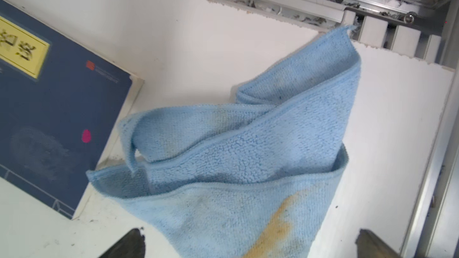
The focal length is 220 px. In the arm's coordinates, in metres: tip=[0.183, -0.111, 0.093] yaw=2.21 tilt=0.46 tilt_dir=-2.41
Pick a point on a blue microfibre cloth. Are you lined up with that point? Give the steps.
Blue microfibre cloth: at (232, 181)
Going straight down, the gripper lands at: (249, 194)
Offset right in the picture ≈ -0.012 m
Offset up in the picture ≈ 0.008 m
Picture right, in the arm's axes = (cos(yaw), sin(yaw)) = (cos(2.21), sin(2.21)) = (-0.597, 0.803)
Picture up, in the arm's axes = (-sin(yaw), cos(yaw)) = (-0.803, -0.597)
Move = offset right * picture right + offset up * picture up = -0.012 * (-0.597, 0.803) + 0.008 * (-0.803, -0.597) = (0.001, -0.014) m
Target = tip + move = (0.183, -0.111) + (0.001, -0.014) = (0.184, -0.125) m
Distance to move = sqrt(0.001^2 + (-0.014)^2) = 0.014 m
Lined up (within 0.02 m)? 0.014 < 0.02, so yes
